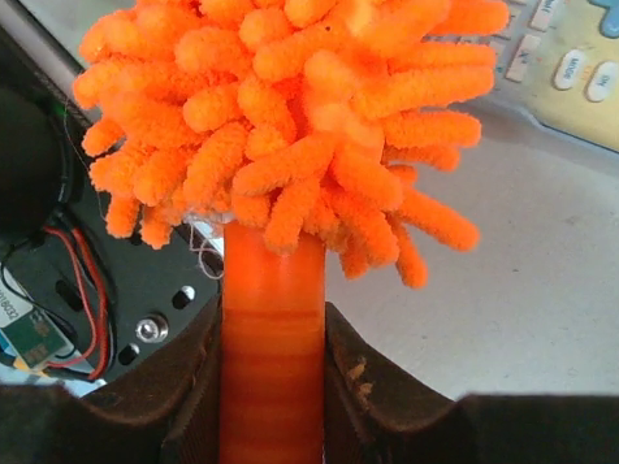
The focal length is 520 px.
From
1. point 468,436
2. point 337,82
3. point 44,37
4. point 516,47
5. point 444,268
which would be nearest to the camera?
point 468,436

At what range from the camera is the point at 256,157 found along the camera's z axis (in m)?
0.098

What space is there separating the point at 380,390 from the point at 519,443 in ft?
0.170

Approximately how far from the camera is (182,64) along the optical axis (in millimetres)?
97

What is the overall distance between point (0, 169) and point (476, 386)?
0.183m

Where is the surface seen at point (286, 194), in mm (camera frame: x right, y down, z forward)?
(-5, -7, 100)

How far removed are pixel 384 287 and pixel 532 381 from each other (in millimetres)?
62

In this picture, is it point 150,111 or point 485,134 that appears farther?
point 485,134

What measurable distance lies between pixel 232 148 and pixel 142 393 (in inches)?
1.85

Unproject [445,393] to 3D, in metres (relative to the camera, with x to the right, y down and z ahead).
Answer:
(0.050, 0.060, 0.192)

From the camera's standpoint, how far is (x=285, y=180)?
97mm

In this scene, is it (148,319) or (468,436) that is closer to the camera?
(468,436)

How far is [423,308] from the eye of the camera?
0.191m

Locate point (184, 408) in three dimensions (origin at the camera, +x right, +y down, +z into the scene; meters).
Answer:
(-0.018, 0.026, 0.073)

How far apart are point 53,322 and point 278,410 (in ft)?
0.478

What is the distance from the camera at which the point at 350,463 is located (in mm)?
70

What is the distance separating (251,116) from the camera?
0.098 metres

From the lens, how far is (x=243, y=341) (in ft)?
0.355

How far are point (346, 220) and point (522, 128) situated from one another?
10.4 cm

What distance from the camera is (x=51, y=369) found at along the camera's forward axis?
0.681 feet

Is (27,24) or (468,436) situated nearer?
(468,436)

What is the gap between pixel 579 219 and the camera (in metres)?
0.179

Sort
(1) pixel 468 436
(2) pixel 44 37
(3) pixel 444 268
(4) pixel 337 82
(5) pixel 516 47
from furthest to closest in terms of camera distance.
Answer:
(2) pixel 44 37, (3) pixel 444 268, (5) pixel 516 47, (4) pixel 337 82, (1) pixel 468 436
